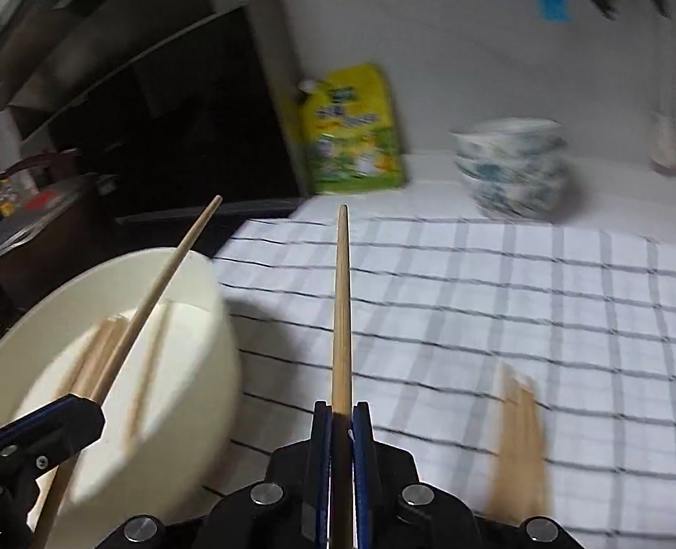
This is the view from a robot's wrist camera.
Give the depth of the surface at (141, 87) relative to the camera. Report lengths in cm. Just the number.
53.8
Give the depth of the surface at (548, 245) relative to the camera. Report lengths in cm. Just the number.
32.6
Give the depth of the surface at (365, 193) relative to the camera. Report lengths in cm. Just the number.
53.7
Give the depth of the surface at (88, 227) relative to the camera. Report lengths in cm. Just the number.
40.2
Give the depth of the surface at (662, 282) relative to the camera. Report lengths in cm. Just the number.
26.2
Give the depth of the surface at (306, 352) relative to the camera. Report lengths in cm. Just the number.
30.4
